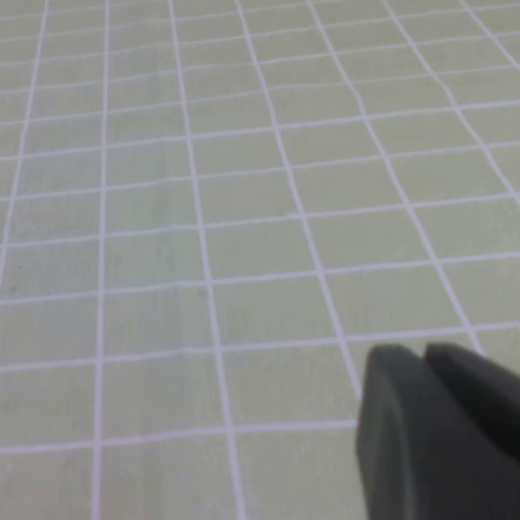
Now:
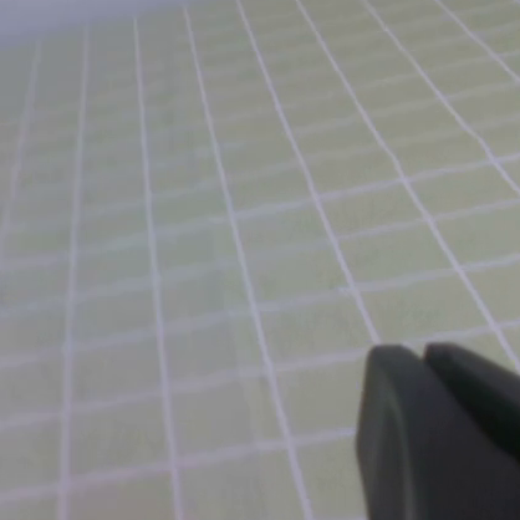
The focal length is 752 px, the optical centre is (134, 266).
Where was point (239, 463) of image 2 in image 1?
[167, 368]
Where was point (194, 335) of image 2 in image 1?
[136, 244]
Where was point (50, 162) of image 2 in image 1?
[5, 66]
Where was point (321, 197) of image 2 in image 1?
[281, 126]
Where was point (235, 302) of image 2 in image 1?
[182, 217]
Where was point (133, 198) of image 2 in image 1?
[88, 109]
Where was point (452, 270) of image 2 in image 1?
[402, 205]
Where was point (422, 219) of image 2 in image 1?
[379, 156]
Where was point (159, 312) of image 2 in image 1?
[103, 220]
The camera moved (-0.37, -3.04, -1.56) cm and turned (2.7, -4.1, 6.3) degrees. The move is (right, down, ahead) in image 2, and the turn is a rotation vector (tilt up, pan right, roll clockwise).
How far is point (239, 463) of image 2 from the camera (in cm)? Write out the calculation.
Match in image 1: (167, 368)
Lens distortion: small
Corrected for the turn = (167, 368) rotated by (-2.7, 4.1, -6.3) degrees = (235, 398)
Disparity in y = 398 - 463 = -65 px
Pixels from centre = 398 - 266 = 132 px
Depth = (focal length * move down - pixels from centre * move ahead) / disparity = (752 * (-3.04) - 132 * (-1.56)) / (-65) = (-2286.08 - (-205.92)) / (-65) = -2080.16 / (-65) = 32.0 cm
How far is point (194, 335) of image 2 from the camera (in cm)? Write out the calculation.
Match in image 1: (136, 244)
Lens distortion: small
Corrected for the turn = (136, 244) rotated by (-2.7, 4.1, -6.3) degrees = (189, 276)
Disparity in y = 276 - 335 = -59 px
Pixels from centre = 276 - 266 = 10 px
Depth = (focal length * move down - pixels from centre * move ahead) / disparity = (752 * (-3.04) - 10 * (-1.56)) / (-59) = (-2286.08 - (-15.6)) / (-59) = -2270.48 / (-59) = 38.5 cm
